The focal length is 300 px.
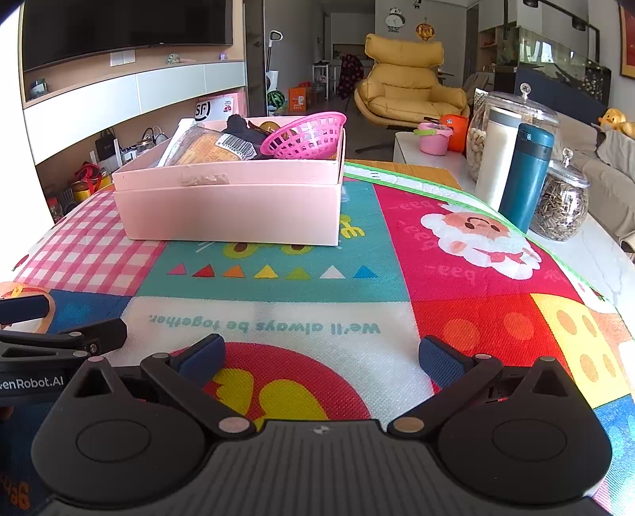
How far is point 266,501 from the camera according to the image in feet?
0.115

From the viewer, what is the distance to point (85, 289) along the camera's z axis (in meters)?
0.187

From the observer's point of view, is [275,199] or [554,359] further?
[275,199]

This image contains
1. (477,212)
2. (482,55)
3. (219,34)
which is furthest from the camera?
(482,55)

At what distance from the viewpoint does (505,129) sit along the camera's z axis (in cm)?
42.1

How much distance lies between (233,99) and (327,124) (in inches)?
77.91

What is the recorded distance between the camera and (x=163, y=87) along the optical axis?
1.081 metres

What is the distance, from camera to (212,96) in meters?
1.749

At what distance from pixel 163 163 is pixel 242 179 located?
0.343 feet

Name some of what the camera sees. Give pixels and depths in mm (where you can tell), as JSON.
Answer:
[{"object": "white bottle", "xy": [496, 154], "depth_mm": 457}, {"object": "teal flask", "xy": [524, 178], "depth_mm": 367}, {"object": "pink cup", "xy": [433, 138], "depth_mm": 829}, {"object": "pink mesh basket", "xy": [306, 134]}, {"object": "wrapped snack packet", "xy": [210, 146], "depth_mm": 233}]

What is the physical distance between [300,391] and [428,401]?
84 millimetres

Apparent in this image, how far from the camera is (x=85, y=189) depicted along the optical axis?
0.892 metres

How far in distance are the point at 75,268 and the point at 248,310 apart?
0.624ft

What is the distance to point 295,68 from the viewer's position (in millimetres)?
3750

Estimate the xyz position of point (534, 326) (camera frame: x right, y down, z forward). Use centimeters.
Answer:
(14.1, 3.9, 15.6)

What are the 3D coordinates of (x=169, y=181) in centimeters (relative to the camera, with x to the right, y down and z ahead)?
(-11.9, -6.7, 20.4)

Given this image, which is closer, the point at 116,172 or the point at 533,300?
the point at 533,300

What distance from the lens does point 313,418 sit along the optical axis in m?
0.123
